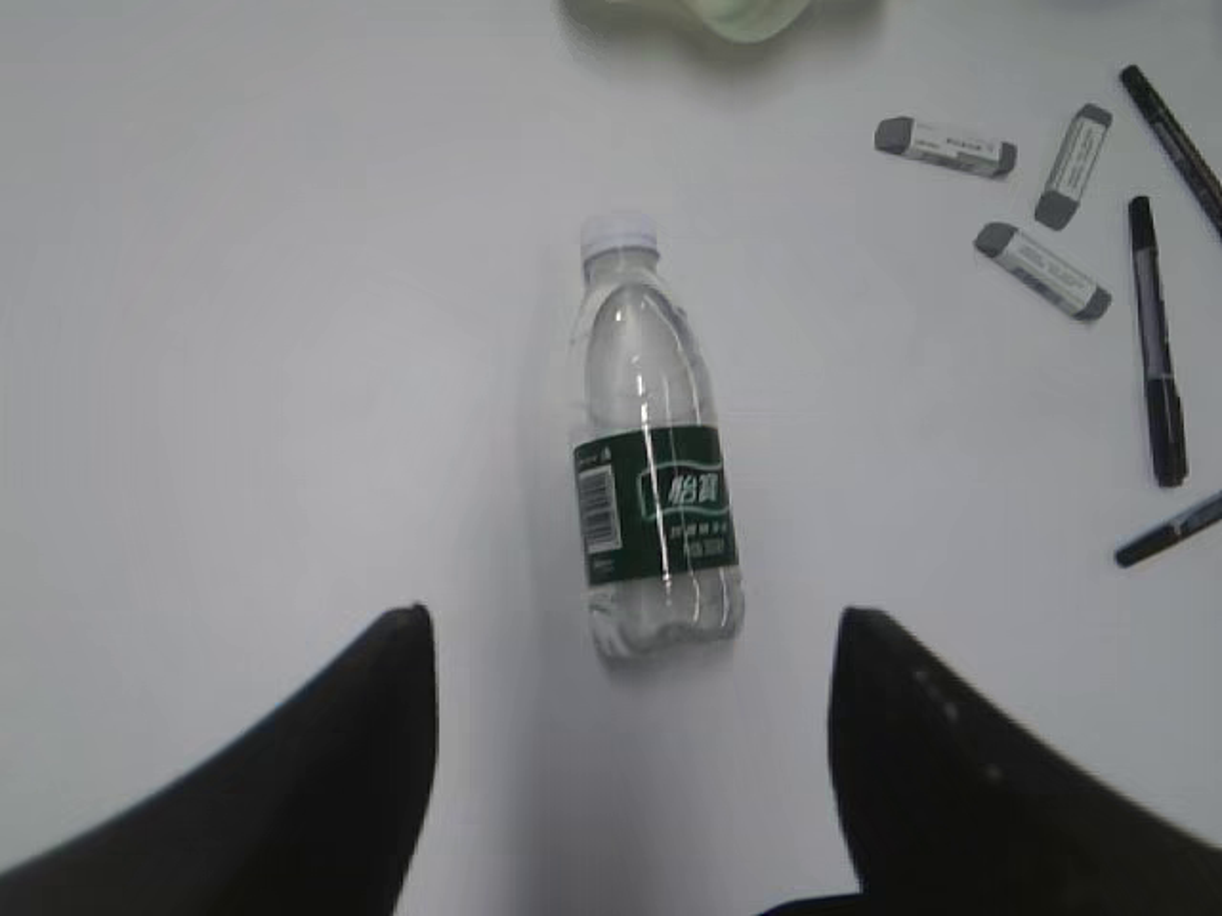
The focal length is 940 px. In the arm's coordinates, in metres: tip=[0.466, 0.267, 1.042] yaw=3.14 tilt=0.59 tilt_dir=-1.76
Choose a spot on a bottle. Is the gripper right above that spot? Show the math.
Bottle: pixel (663, 581)
Spot straight below the gripper: (538, 647)
Gap right in the picture ~ 0.042 m
Gap up in the picture ~ 0.024 m
Picture right, in the arm's axes = (cos(yaw), sin(yaw)) = (cos(3.14), sin(3.14)) = (-1.000, 0.002)
Picture up, in the arm's axes = (-sin(yaw), cos(yaw)) = (-0.002, -1.000)
Move = gap right * picture right + gap up * picture up = 0.042 * (-1.000, 0.002) + 0.024 * (-0.002, -1.000) = (-0.042, -0.024) m
New position = tip + move = (0.466, 0.267) + (-0.042, -0.024) = (0.424, 0.243) m
Distance to move = sqrt((-0.042)**2 + (-0.024)**2) = 0.048 m
Lined up (within 0.02 m)? 0.048 >= 0.02, so no
